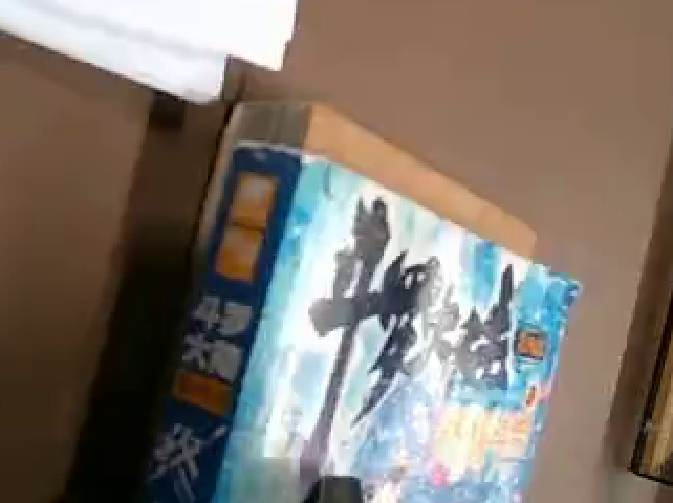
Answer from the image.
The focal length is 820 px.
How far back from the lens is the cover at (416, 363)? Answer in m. 0.165
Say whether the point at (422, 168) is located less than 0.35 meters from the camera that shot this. yes
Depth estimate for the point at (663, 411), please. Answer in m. 0.730
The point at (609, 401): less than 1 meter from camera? yes
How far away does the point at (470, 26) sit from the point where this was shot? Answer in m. 0.262
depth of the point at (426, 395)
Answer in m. 0.172
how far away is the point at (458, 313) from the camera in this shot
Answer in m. 0.176
